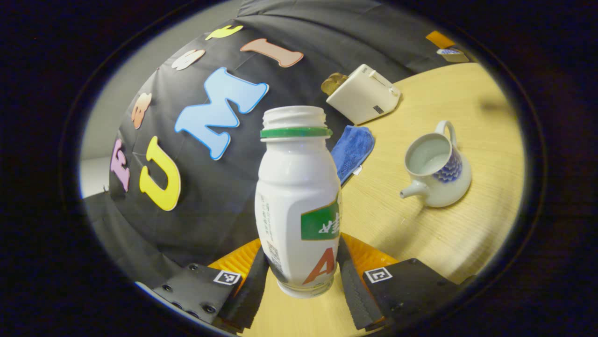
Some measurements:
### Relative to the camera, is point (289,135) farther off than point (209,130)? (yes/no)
No.

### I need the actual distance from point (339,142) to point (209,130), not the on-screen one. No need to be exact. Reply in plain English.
Measured point to point, point (339,142) and point (209,130) are 0.52 meters apart.

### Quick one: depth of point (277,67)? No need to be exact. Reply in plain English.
The distance between the lens and point (277,67) is 0.48 meters.

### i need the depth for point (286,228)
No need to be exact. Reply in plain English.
Point (286,228) is at a depth of 0.08 meters.

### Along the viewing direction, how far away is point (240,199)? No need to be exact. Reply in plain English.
In camera coordinates, point (240,199) has a depth of 0.56 meters.

